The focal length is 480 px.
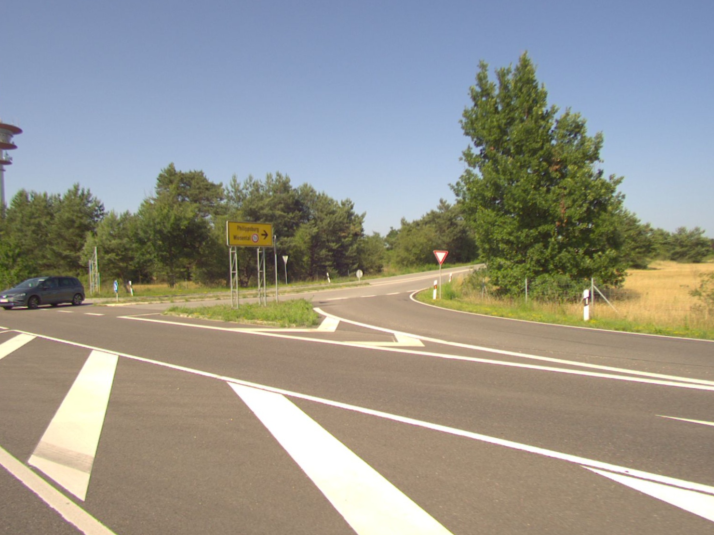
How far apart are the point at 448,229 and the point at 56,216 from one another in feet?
174

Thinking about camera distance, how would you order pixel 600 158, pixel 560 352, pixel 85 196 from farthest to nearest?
pixel 85 196 → pixel 600 158 → pixel 560 352

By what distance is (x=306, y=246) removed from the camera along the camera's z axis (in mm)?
47634

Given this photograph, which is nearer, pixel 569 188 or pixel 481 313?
pixel 481 313

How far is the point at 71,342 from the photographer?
10.4 meters

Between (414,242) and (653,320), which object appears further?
(414,242)

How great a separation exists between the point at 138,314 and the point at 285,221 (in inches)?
1378

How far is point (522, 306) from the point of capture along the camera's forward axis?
62.5 ft

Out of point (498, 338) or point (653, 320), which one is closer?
point (498, 338)

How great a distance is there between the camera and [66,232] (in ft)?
173

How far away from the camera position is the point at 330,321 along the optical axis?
15018 mm

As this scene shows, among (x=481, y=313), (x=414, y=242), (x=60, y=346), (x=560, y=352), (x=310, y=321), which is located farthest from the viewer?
(x=414, y=242)

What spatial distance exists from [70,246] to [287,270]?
25.8m

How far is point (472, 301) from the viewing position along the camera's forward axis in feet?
75.8

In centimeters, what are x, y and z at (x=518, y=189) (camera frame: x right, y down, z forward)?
(618, -291, 1908)

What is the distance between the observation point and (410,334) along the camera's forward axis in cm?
1179

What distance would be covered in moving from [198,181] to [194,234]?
130 ft

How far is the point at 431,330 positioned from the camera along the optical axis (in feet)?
42.0

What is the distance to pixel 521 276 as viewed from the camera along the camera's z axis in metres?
21.1

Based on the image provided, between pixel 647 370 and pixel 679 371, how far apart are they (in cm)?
43

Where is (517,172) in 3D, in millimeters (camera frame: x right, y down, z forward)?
(6400, -3701, 19858)

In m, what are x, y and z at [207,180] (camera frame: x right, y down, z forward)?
(-23.54, -13.34, 74.12)

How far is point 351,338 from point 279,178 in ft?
150
